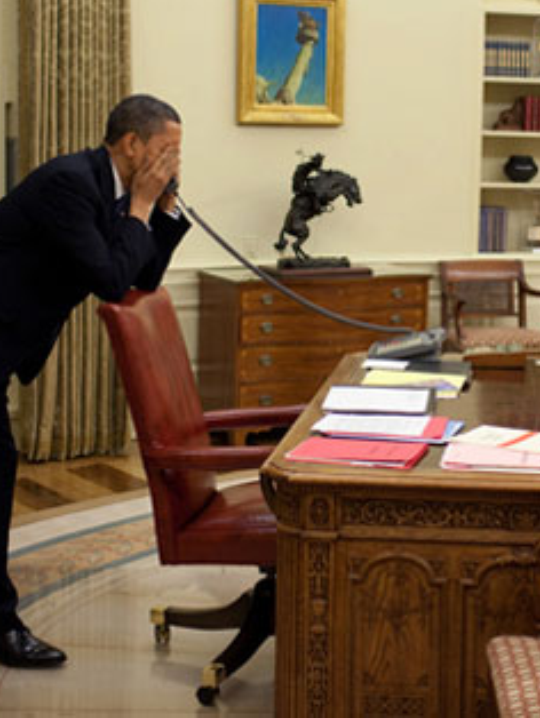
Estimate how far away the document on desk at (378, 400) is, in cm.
344.3
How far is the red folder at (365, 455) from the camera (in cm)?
288.7
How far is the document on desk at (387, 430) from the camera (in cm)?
313.3
